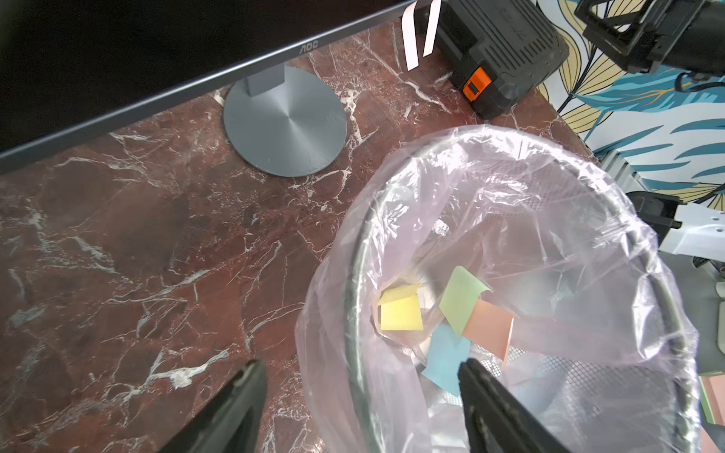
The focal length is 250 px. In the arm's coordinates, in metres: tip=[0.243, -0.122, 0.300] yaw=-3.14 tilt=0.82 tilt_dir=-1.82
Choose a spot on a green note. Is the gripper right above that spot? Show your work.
Green note: pixel (464, 288)
Spot straight below the gripper: (350, 360)
Error right in the image: about 0.168 m
Error up in the image: about 0.046 m
Image right, in the arm's axes = (cos(yaw), sin(yaw)) = (cos(-3.14), sin(-3.14)) = (-1.000, -0.002)
Image up, in the arm's axes = (-sin(yaw), cos(yaw)) = (0.002, -1.000)
Move = error right * image right + error up * image up = 0.168 * (-1.000, -0.002) + 0.046 * (0.002, -1.000) = (-0.168, -0.046) m
Target = tip + move = (0.243, -0.122) + (-0.168, -0.046) = (0.075, -0.168) m
Length of the move = sqrt((-0.168)^2 + (-0.046)^2) = 0.174 m
Lined up (within 0.02 m)? 0.174 >= 0.02, so no
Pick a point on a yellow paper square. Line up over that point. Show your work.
Yellow paper square: pixel (401, 316)
Spot straight below the gripper: (350, 360)
Error right in the image: about 0.102 m
Error up in the image: about 0.017 m
Image right, in the arm's axes = (cos(yaw), sin(yaw)) = (cos(-3.14), sin(-3.14)) = (-1.000, -0.002)
Image up, in the arm's axes = (-sin(yaw), cos(yaw)) = (0.002, -1.000)
Move = error right * image right + error up * image up = 0.102 * (-1.000, -0.002) + 0.017 * (0.002, -1.000) = (-0.102, -0.017) m
Target = tip + move = (0.243, -0.122) + (-0.102, -0.017) = (0.141, -0.139) m
Length of the move = sqrt((-0.102)^2 + (-0.017)^2) = 0.103 m
Lined up before moving (within 0.02 m)? 0.103 >= 0.02, so no
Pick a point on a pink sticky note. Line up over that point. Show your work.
Pink sticky note: pixel (489, 324)
Spot straight below the gripper: (350, 360)
Error right in the image: about 0.175 m
Error up in the image: about 0.009 m
Image right, in the arm's axes = (cos(yaw), sin(yaw)) = (cos(-3.14), sin(-3.14)) = (-1.000, -0.002)
Image up, in the arm's axes = (-sin(yaw), cos(yaw)) = (0.002, -1.000)
Move = error right * image right + error up * image up = 0.175 * (-1.000, -0.002) + 0.009 * (0.002, -1.000) = (-0.175, -0.009) m
Target = tip + move = (0.243, -0.122) + (-0.175, -0.009) = (0.068, -0.131) m
Length of the move = sqrt((-0.175)^2 + (-0.009)^2) = 0.175 m
Lined up before moving (within 0.02 m)? 0.175 >= 0.02, so no
